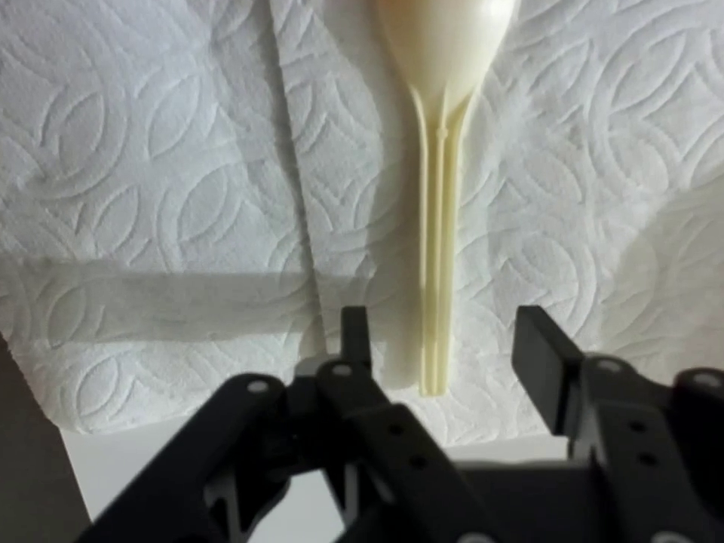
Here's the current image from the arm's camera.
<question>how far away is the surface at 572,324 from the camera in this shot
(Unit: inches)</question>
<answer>Approx. 7.5 inches</answer>
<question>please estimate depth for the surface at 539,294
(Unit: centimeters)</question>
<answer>Approx. 18.5 centimeters</answer>
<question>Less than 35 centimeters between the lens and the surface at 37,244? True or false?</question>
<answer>True</answer>
